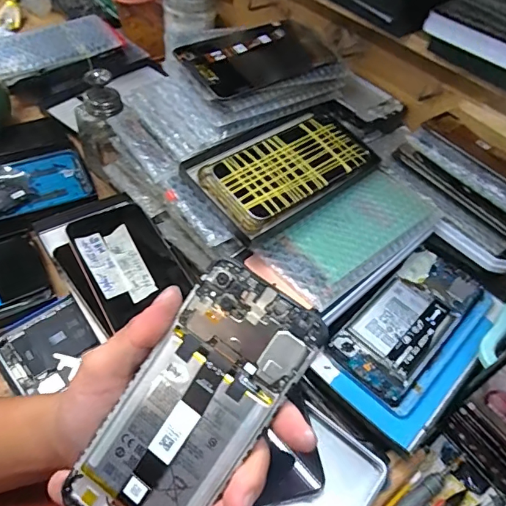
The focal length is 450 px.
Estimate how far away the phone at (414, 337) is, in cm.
39.6
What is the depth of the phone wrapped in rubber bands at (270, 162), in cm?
43.5
